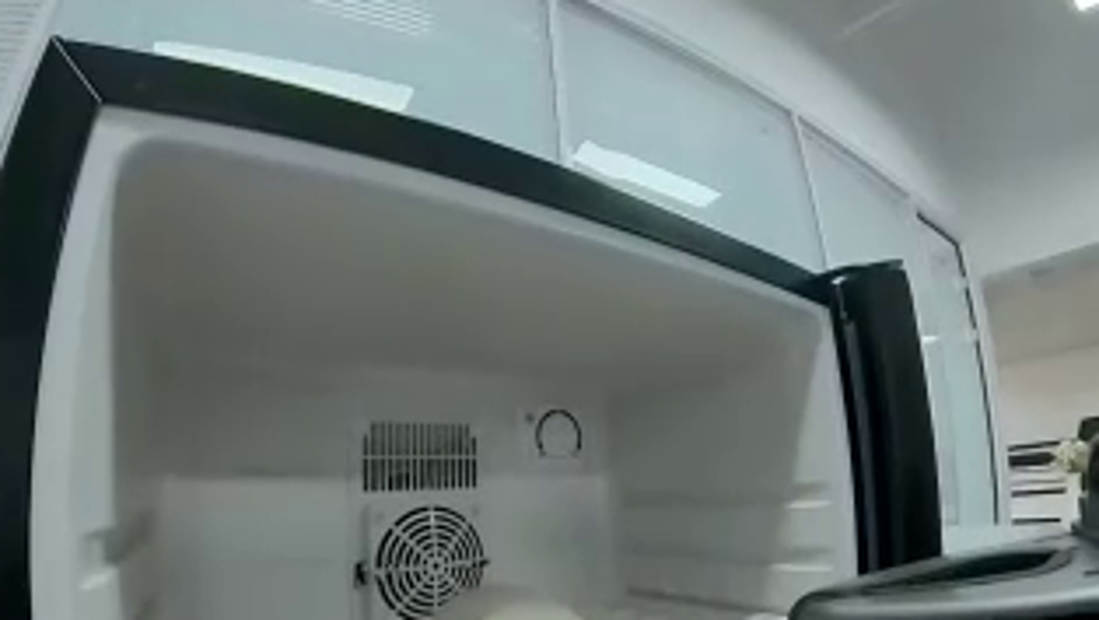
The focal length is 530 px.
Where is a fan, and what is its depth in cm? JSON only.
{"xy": [428, 551], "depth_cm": 33.4}
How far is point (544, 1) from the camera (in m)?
1.176
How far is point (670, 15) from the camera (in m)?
1.425
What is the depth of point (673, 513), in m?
0.378
